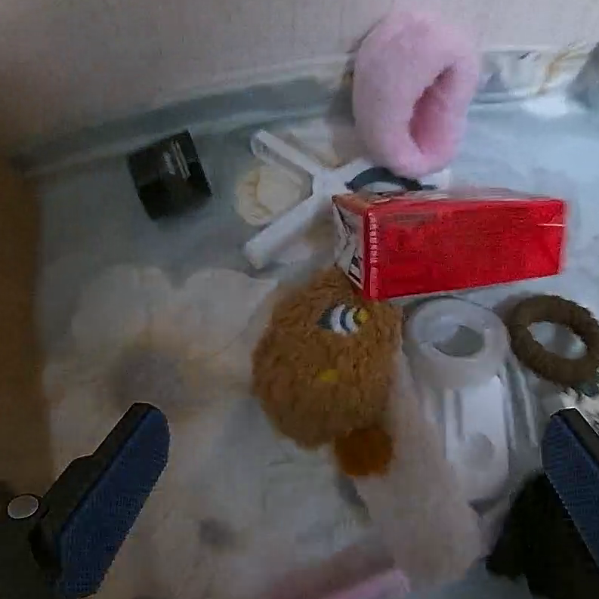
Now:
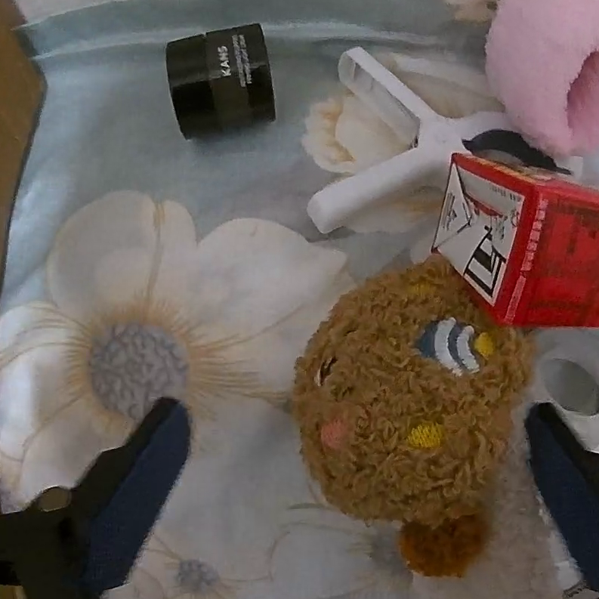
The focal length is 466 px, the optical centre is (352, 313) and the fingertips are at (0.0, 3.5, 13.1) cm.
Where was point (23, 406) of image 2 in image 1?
[71, 429]
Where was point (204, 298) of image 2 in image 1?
[186, 328]
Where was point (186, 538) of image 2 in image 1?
[202, 502]
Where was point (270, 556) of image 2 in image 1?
[263, 505]
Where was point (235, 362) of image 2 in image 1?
[216, 367]
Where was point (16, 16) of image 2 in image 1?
[8, 148]
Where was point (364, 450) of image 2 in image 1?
[294, 394]
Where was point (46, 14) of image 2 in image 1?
[31, 144]
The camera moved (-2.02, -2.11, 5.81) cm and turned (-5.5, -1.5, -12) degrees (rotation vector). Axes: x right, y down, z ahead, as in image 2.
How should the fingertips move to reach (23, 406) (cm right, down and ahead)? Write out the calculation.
In image 1: (71, 429)
Lens distortion: too large to triangulate
Depth ≈ 12.6 cm
Right of the camera ≈ -11.1 cm
Down from the camera ≈ 3.1 cm
Offset = (right, down, depth) - fingertips = (-11.1, 3.1, 12.6) - (0.0, 3.5, 13.1) = (-11.1, -0.4, -0.5) cm
If I closed now, would that point be between the fingertips? no
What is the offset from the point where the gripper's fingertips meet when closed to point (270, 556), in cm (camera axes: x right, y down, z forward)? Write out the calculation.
In image 1: (263, 505)
Lens distortion: too large to triangulate
Depth ≈ 12.0 cm
Right of the camera ≈ -2.4 cm
Down from the camera ≈ 7.0 cm
Offset = (right, down, depth) - fingertips = (-2.4, 7.0, 12.0) - (0.0, 3.5, 13.1) = (-2.4, 3.5, -1.1) cm
If I closed now, would that point be between the fingertips? no
